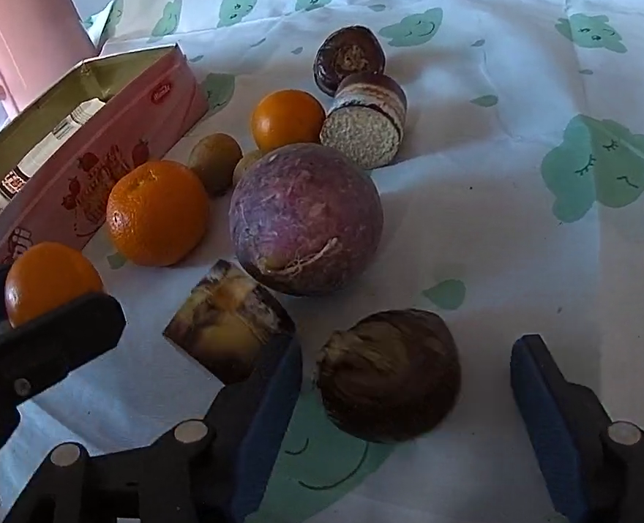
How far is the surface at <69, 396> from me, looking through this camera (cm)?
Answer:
about 16 cm
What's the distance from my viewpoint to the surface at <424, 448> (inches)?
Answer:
about 4 in
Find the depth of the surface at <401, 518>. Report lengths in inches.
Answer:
about 4 in
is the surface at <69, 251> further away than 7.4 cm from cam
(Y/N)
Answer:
Y
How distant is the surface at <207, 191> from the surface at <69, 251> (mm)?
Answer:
about 86 mm
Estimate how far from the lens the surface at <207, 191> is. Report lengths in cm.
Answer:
about 20 cm
